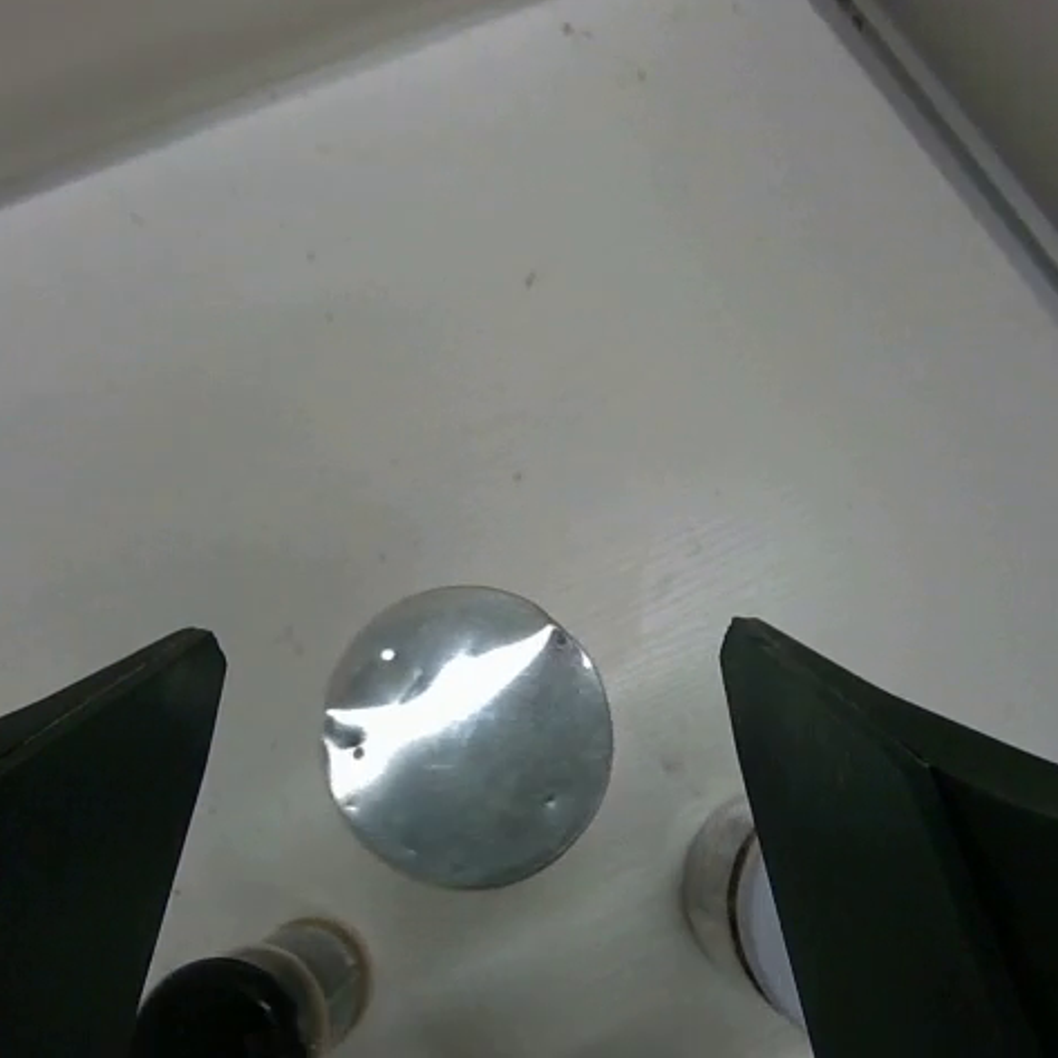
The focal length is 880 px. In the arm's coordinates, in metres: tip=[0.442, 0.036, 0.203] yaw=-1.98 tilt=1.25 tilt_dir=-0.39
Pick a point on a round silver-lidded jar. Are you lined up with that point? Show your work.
Round silver-lidded jar: at (470, 737)
Going straight down, the gripper lands at: (479, 672)
Offset right in the picture ≈ -0.002 m
Offset up in the picture ≈ -0.012 m
Picture right, in the arm's axes = (cos(yaw), sin(yaw)) = (cos(-1.98), sin(-1.98)) = (-0.398, -0.917)
Picture up, in the arm's axes = (-sin(yaw), cos(yaw)) = (0.917, -0.398)
Move = offset right × picture right + offset up × picture up = -0.002 × (-0.398, -0.917) + (-0.012) × (0.917, -0.398) = (-0.010, 0.007) m
Goal = tip + move = (0.442, 0.036) + (-0.010, 0.007) = (0.432, 0.043) m
Distance to move = √((-0.010)² + 0.007²) = 0.012 m
Lined up (within 0.02 m)? 0.012 < 0.02, so yes
